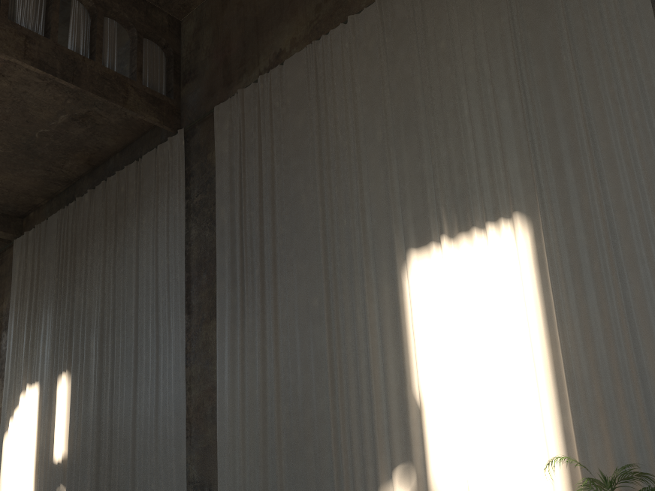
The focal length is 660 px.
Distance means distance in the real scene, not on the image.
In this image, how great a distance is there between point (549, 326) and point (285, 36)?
25.0 ft

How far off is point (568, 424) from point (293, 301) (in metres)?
4.80

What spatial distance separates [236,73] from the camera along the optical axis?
1330 centimetres

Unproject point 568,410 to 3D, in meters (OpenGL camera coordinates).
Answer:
(2.66, -1.81, -7.08)

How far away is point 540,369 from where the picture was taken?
24.2ft

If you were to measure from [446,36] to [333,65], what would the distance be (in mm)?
2172

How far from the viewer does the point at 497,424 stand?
297 inches

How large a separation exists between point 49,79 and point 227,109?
11.6 ft

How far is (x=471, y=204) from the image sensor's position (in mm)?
8614

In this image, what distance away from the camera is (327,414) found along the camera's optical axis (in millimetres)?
9427

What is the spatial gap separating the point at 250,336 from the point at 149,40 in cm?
749

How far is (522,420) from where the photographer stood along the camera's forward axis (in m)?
7.40

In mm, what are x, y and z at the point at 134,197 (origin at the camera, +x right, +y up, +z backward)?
(-4174, 1021, -14583)

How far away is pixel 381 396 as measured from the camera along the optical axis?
888 cm

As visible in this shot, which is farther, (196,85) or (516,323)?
(196,85)

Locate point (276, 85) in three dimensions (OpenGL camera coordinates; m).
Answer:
(-0.90, 2.78, -12.05)

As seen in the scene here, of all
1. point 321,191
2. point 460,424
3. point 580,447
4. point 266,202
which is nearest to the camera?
point 580,447

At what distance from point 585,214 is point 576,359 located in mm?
1676

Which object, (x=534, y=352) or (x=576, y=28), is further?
(x=576, y=28)

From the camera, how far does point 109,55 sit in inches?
545

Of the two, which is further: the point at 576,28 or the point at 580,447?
the point at 576,28

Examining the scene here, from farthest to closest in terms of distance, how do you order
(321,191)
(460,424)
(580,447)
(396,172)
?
1. (321,191)
2. (396,172)
3. (460,424)
4. (580,447)

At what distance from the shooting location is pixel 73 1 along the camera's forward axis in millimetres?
13589
